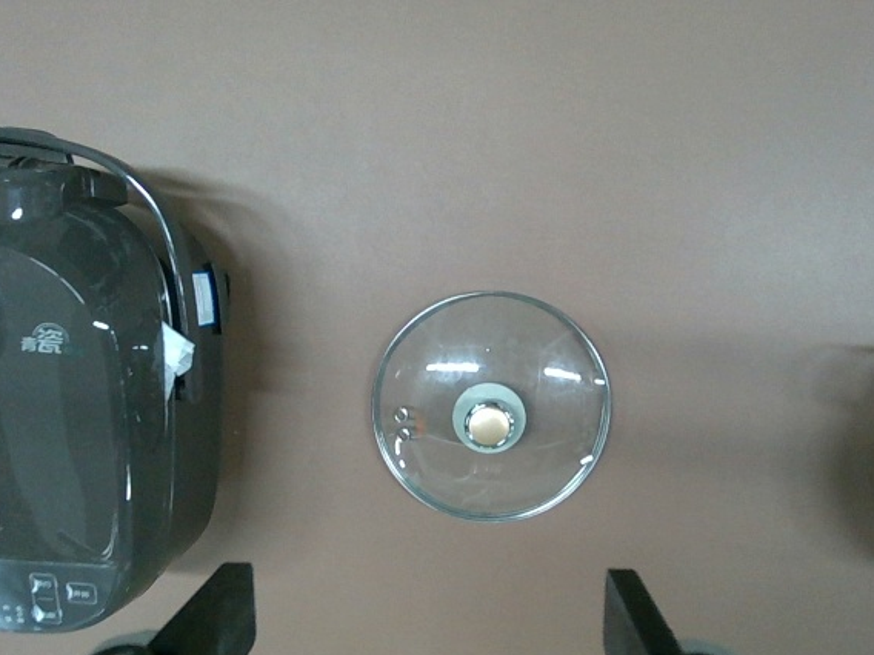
Tell me the gap between the fingertips and the lid at 63,431. Give it in centimeters.
38.3 cm.
